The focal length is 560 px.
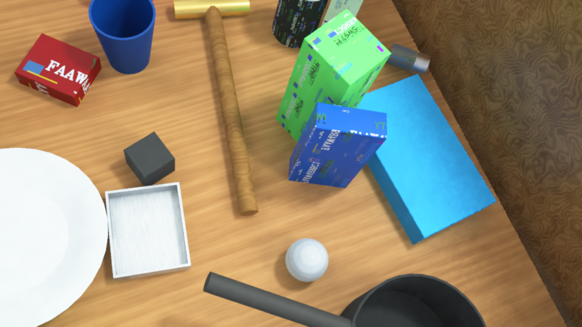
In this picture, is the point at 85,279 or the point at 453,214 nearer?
the point at 85,279

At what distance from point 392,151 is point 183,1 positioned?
1.215ft

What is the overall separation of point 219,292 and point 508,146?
0.461 m

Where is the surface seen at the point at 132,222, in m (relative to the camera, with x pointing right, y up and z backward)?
(-0.199, -0.075, -0.710)

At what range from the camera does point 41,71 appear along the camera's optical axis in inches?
28.91

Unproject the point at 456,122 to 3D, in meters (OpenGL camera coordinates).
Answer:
(0.253, 0.062, -0.858)

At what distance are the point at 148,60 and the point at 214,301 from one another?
34.4 centimetres

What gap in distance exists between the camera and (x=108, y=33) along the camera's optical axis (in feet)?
2.513

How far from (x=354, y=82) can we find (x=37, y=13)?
0.483m

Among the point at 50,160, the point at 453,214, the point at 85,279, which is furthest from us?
the point at 453,214

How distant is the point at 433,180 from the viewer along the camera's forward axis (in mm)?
768

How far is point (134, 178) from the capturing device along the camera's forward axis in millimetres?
735

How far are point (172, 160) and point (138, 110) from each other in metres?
0.110

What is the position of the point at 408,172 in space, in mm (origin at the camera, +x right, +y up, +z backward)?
(160, -12, -766)

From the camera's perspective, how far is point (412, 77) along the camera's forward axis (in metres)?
0.824

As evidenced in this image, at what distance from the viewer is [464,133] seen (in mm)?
879

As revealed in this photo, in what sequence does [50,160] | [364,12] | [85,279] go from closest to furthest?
[85,279]
[50,160]
[364,12]

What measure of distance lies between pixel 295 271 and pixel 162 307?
16.8 cm

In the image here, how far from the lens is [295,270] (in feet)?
2.259

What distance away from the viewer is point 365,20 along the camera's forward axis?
35.34 inches

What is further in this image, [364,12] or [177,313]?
[364,12]

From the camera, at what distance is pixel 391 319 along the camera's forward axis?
724 mm

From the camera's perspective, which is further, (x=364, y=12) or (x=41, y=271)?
(x=364, y=12)
